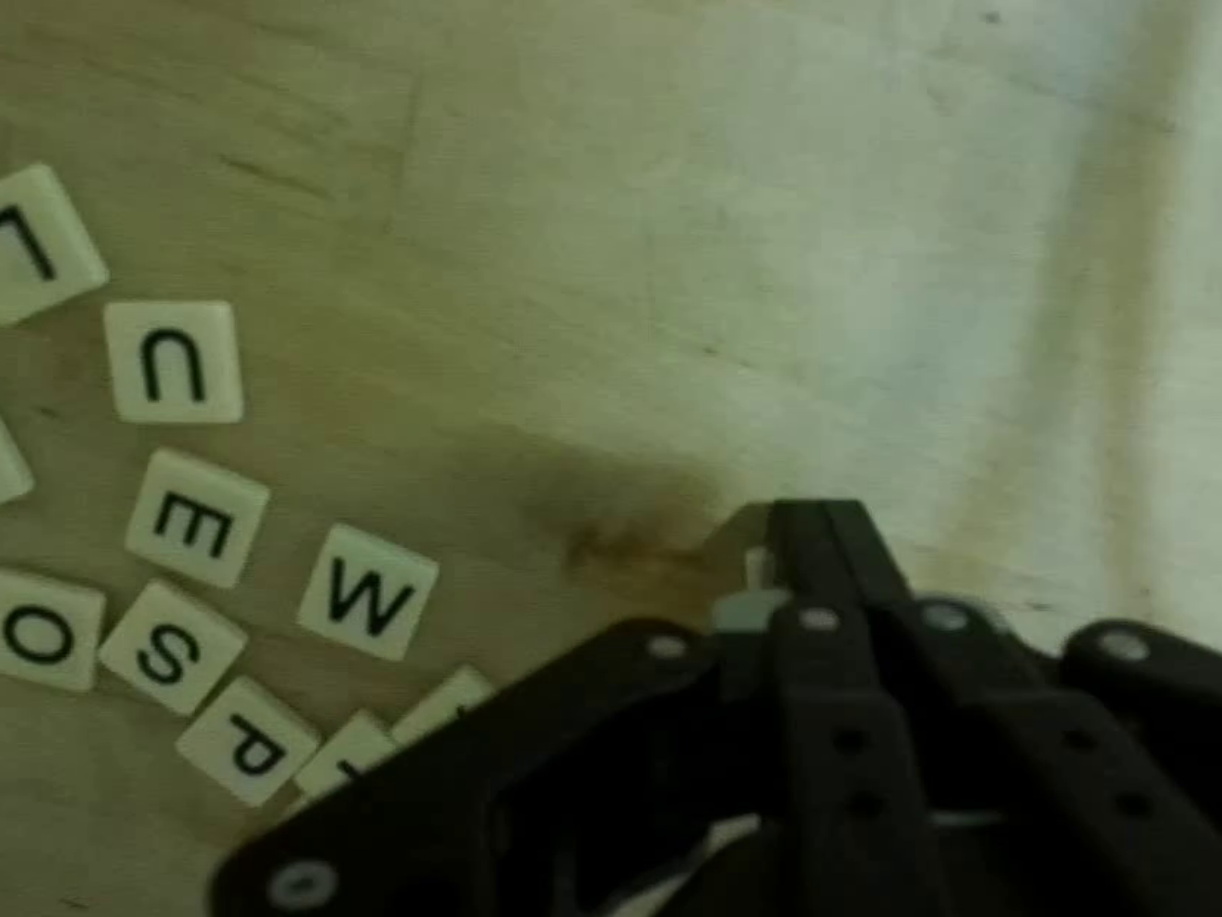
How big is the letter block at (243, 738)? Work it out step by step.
Physical span: about 1.9 cm
Endpoints: (207, 707), (290, 778)
Apparent span = sqrt((290 - 207)^2 + (778 - 707)^2) = 109 px
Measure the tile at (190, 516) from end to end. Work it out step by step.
Physical span: about 1.9 cm
Endpoints: (137, 496), (253, 540)
Apparent span = sqrt((253 - 137)^2 + (540 - 496)^2) = 124 px
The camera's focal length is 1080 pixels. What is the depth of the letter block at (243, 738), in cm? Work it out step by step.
Depth = focal length * physical span / apparent span = 1080 * 1.9 / 109 = 18.8 cm
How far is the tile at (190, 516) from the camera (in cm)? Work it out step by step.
Depth = focal length * physical span / apparent span = 1080 * 1.9 / 124 = 16.5 cm
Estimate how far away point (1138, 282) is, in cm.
16.0
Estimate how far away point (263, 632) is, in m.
0.184
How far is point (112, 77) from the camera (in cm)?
15.5
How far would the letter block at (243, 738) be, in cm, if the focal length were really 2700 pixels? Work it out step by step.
Depth = focal length * physical span / apparent span = 2700 * 1.9 / 109 = 47.1 cm
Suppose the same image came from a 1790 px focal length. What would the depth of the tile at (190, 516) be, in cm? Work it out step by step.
Depth = focal length * physical span / apparent span = 1790 * 1.9 / 124 = 27.4 cm
